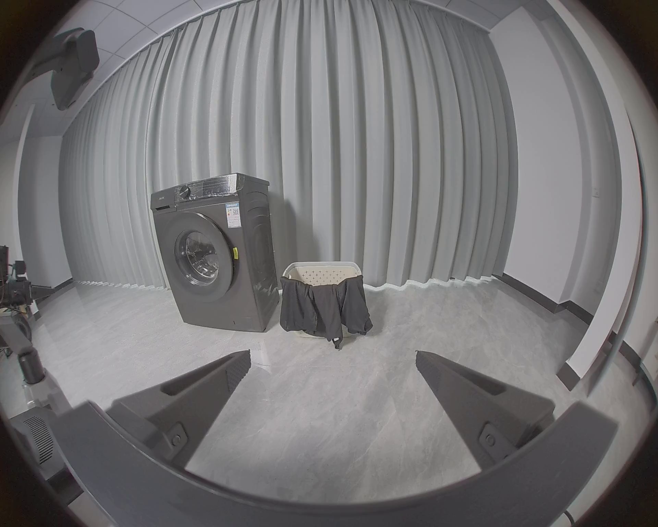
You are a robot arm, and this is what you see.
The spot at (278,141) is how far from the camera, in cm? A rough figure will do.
Approximately 112 cm

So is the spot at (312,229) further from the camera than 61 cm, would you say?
Yes

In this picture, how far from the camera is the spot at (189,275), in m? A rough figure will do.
Approximately 0.86 m

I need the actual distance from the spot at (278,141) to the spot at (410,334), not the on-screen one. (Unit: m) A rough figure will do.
Approximately 1.55 m

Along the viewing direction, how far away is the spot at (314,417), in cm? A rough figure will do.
Approximately 52 cm

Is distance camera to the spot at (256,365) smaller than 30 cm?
No

